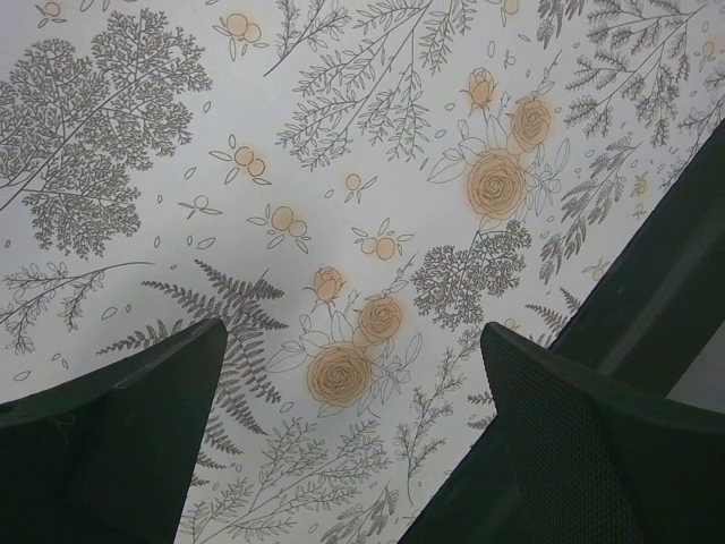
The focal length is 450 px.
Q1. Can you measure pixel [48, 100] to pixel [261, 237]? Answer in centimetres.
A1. 11.2 centimetres

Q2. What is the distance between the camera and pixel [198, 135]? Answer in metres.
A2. 0.215 metres

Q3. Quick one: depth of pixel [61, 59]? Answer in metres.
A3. 0.194 metres

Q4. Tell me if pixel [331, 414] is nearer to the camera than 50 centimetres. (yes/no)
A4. Yes

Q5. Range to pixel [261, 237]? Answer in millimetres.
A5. 235 millimetres

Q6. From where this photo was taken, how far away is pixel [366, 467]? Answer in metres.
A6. 0.285 metres

